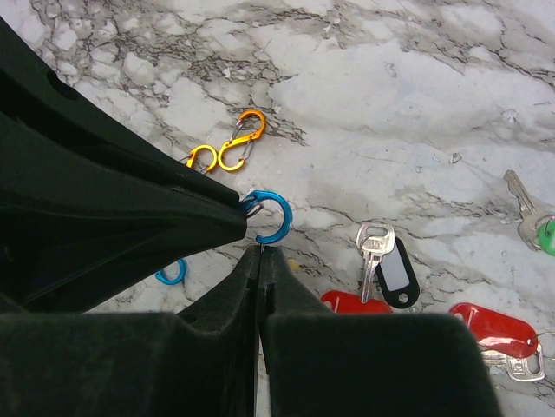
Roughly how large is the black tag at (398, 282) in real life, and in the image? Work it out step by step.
Actual span ≈ 3.5 cm
Endpoints: (388, 254), (407, 307)
Span in the image = √((407 − 388)² + (307 − 254)²) = 56 px
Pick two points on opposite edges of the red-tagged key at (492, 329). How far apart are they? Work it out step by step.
Actual span ≈ 2.2 cm
Endpoints: (487, 347), (498, 312)
Span in the image = √((498 − 487)² + (347 − 312)²) = 37 px
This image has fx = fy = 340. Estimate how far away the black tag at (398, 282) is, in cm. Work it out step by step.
Depth = focal length × actual span ÷ span in the image = 340 × 3.5 ÷ 56 = 21.2 cm
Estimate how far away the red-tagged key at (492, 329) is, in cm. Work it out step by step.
Depth = focal length × actual span ÷ span in the image = 340 × 2.2 ÷ 37 = 20.2 cm
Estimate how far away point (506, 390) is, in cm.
20.0
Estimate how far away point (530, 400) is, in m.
0.196
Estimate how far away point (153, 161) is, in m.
0.110
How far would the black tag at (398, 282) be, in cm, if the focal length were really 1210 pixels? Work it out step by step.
Depth = focal length × actual span ÷ span in the image = 1210 × 3.5 ÷ 56 = 75.6 cm
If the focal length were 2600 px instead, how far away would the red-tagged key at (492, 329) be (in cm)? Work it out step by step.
Depth = focal length × actual span ÷ span in the image = 2600 × 2.2 ÷ 37 = 154.6 cm
